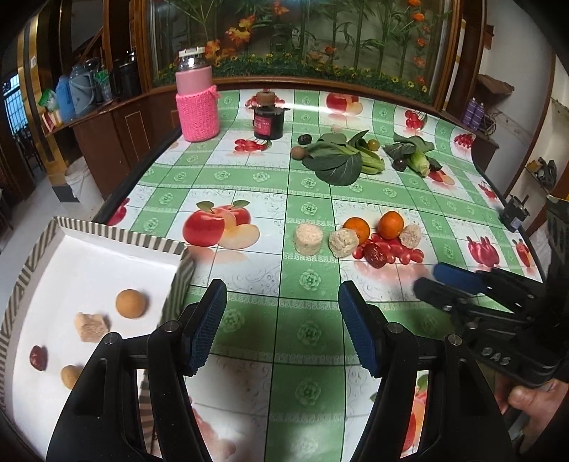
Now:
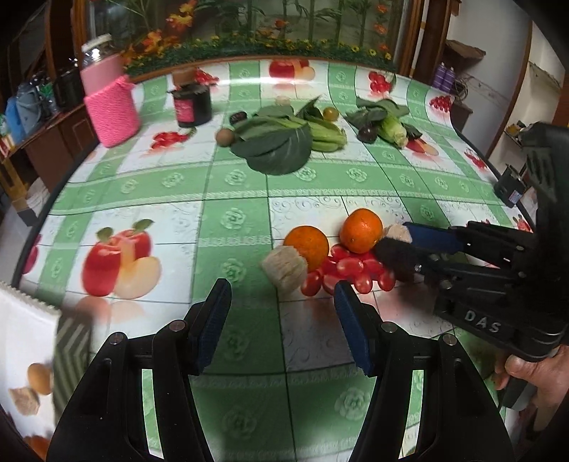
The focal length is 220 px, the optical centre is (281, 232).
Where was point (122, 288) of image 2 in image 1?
[226, 242]
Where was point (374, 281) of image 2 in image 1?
[396, 258]
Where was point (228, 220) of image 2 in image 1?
[306, 209]
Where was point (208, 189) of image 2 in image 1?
[290, 188]
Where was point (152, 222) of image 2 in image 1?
[248, 203]
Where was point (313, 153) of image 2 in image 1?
[361, 174]
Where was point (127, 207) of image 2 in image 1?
[223, 189]
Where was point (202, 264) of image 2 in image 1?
[290, 232]
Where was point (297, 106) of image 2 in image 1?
[348, 135]
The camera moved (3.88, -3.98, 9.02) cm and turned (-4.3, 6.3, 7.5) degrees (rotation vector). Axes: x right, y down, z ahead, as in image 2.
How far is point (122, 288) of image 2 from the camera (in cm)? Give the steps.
Same point in image 1: (226, 242)
Lens distortion: too large to triangulate
Estimated depth ≈ 13.1 cm
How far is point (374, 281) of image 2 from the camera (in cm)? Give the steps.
Same point in image 1: (396, 258)
Lens distortion: too large to triangulate
Estimated depth ≈ 14.9 cm
